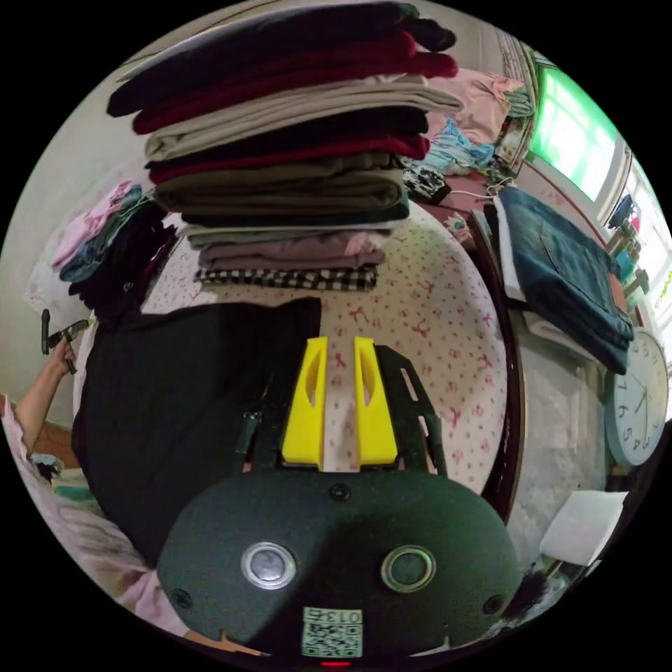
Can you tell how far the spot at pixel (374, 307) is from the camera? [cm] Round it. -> About 32 cm.
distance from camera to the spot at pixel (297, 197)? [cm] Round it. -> It's about 20 cm away.
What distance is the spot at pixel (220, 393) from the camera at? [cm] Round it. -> That's 27 cm.
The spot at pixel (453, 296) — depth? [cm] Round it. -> It's about 32 cm away.
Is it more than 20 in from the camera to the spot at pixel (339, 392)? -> no
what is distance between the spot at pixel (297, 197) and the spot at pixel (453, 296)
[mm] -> approx 304 mm
